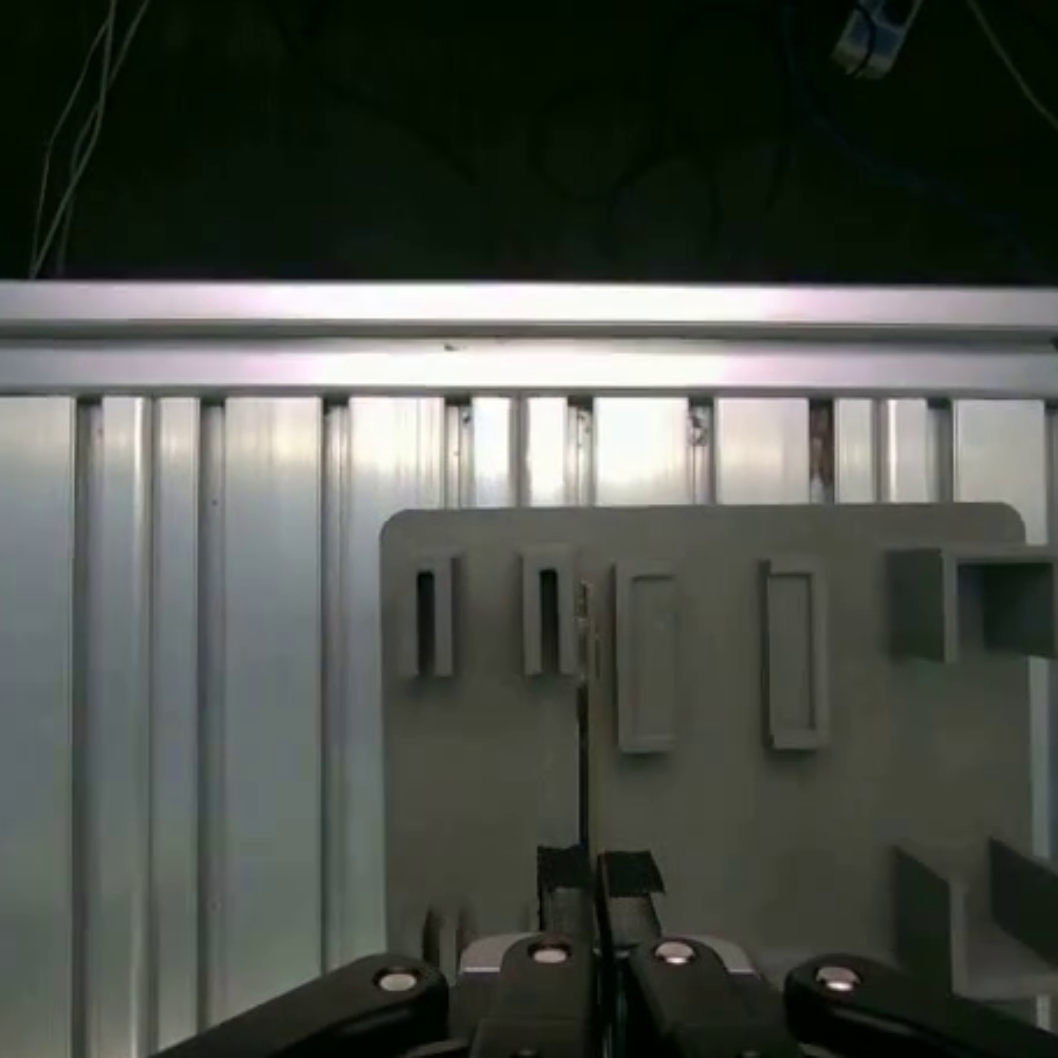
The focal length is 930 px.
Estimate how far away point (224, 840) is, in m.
0.294
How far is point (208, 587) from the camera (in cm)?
29.8
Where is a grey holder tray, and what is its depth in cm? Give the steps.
Position in the image: (808, 731)
Edges: (386, 756), (1027, 750)
Size in the image = √((1027 - 386)² + (756 - 750)²) = 641 px
Real size ≈ 20.5 cm
Distance = focal length · real size / size in the image = 930 · 20.5 / 641 = 29.7 cm
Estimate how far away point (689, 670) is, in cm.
29.0
